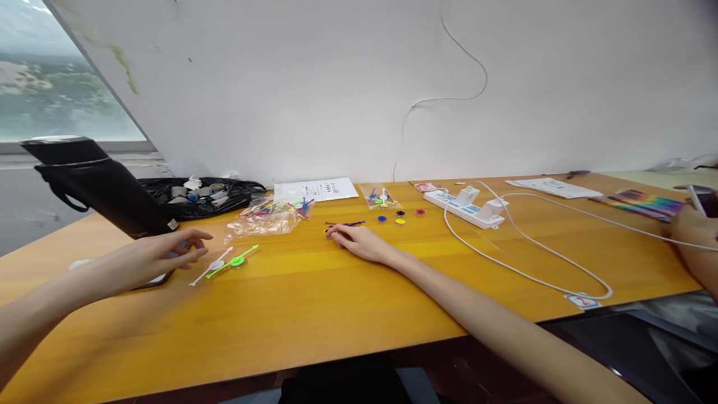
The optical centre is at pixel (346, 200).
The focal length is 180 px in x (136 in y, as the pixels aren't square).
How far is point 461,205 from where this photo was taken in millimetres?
518

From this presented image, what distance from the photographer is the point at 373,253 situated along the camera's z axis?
317 mm

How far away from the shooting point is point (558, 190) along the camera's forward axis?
0.659 m

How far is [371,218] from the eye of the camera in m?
0.486

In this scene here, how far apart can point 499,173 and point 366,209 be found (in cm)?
67.7

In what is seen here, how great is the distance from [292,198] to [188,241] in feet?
0.994

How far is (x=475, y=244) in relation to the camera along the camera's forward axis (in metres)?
0.397

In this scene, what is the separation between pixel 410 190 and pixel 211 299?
638mm

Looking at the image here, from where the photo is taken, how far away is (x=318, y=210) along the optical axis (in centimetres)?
52.1

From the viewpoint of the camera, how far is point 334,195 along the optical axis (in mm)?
604

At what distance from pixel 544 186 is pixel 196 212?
4.016 feet

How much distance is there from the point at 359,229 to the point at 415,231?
0.544 feet

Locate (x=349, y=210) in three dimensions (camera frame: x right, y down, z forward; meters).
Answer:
(0.010, 0.040, 0.521)

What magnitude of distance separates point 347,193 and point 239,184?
36.2 centimetres

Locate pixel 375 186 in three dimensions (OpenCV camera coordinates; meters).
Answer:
(0.103, -0.064, 0.626)

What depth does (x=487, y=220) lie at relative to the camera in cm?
44.8

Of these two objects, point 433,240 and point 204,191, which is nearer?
point 433,240

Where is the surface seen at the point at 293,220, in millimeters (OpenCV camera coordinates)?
(-134, 70, 449)

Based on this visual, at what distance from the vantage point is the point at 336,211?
0.516m
